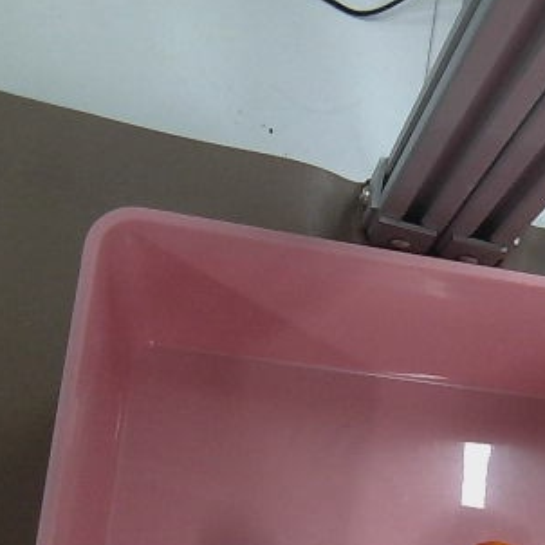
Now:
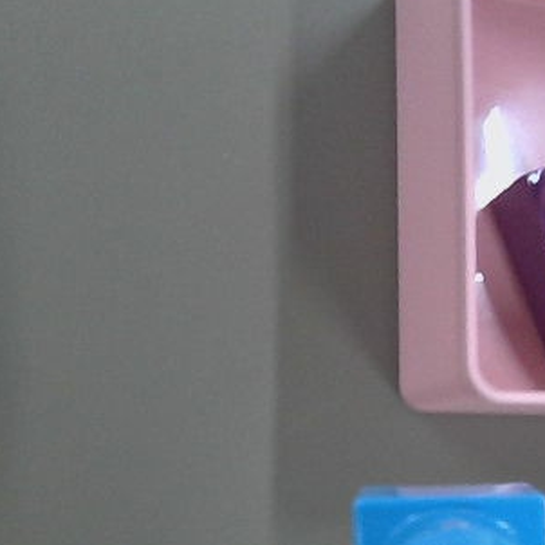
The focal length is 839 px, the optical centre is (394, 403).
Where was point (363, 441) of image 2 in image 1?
out of view
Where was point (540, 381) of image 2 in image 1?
out of view
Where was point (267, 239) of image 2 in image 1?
out of view
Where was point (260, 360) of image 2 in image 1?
out of view
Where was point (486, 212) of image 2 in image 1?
out of view
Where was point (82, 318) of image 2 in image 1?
out of view
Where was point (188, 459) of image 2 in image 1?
out of view
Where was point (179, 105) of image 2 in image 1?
out of view
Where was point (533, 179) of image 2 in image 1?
out of view
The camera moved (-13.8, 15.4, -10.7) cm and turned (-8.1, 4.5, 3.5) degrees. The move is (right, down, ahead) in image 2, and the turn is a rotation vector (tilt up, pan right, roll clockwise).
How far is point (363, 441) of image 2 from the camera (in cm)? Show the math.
In image 1: out of view, so can't triangulate
Depth ≈ 39.8 cm
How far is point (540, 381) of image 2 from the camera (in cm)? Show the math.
In image 1: out of view, so can't triangulate
Depth ≈ 43.3 cm
